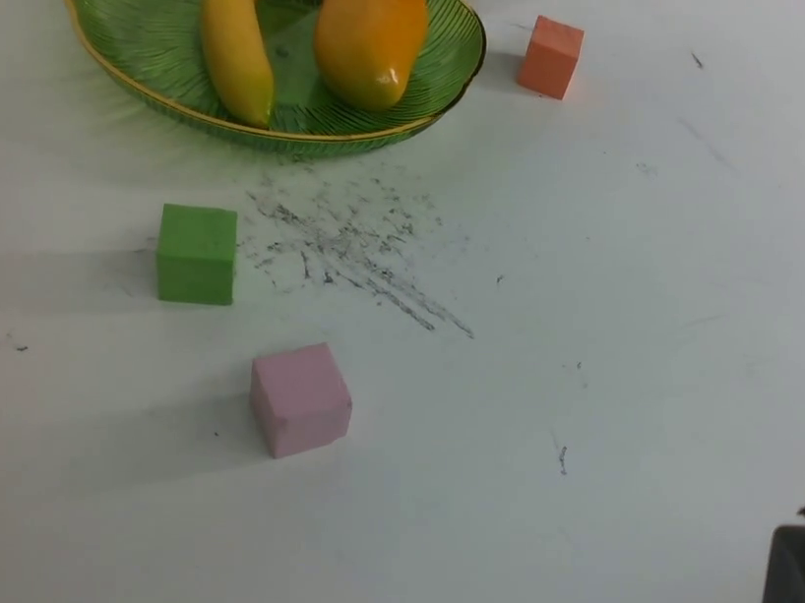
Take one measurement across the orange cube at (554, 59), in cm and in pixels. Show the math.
Real size ≈ 3.5 cm
Endpoints: (527, 49), (574, 66)
Size in pixels = √((574 − 527)² + (66 − 49)²) = 50 px
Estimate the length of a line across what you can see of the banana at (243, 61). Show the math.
Real size ≈ 3.4 cm
Endpoints: (208, 70), (266, 56)
Size in pixels = √((266 − 208)² + (70 − 56)²) = 60 px
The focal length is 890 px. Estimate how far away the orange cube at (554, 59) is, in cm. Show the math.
Depth = focal length × real size / size in pixels = 890 × 3.5 / 50 = 62.3 cm
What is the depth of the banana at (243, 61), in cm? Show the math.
Depth = focal length × real size / size in pixels = 890 × 3.4 / 60 = 50.4 cm
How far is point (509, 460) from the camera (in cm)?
45.4
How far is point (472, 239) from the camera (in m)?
0.55
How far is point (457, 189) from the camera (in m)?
0.57
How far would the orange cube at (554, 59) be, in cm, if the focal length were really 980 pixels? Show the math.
Depth = focal length × real size / size in pixels = 980 × 3.5 / 50 = 68.6 cm
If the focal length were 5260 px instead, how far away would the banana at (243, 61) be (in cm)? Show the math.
Depth = focal length × real size / size in pixels = 5260 × 3.4 / 60 = 298.1 cm
